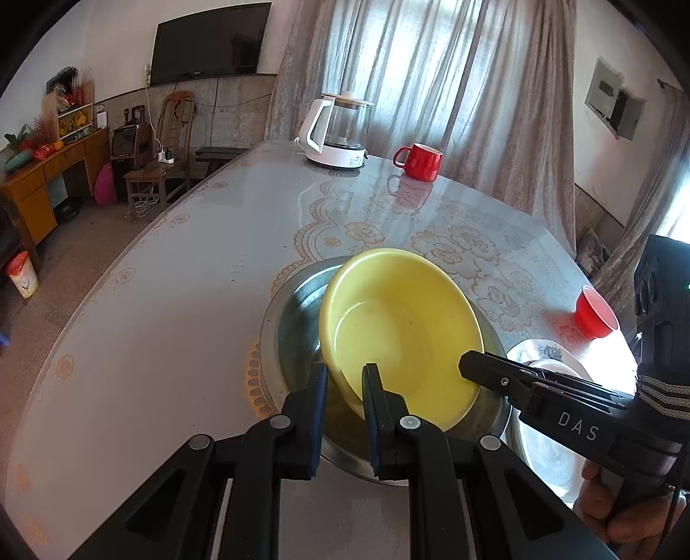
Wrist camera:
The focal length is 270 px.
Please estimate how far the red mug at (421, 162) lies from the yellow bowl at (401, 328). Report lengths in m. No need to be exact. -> roughly 0.55m
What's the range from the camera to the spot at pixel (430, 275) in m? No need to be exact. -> roughly 0.18m
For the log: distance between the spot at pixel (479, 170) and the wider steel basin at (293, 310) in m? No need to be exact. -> roughly 1.81m
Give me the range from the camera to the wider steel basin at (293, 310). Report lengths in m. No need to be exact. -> roughly 0.17m
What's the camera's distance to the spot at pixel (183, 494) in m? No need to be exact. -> roughly 0.04m
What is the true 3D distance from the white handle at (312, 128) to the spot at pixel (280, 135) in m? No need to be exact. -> roughly 1.38m
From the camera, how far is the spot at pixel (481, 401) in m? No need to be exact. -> roughly 0.15m
